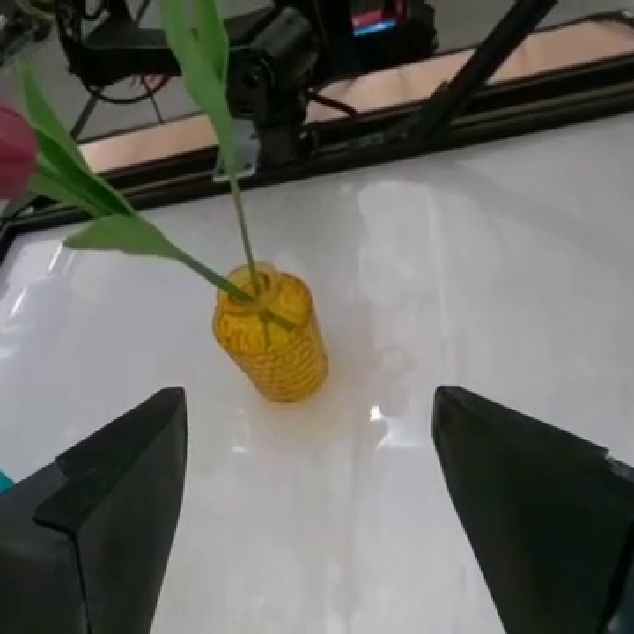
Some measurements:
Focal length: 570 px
What's the distance between the gripper's fingertips and the yellow vase seen at (277, 353)? Answer: Roughly 0.274 m.
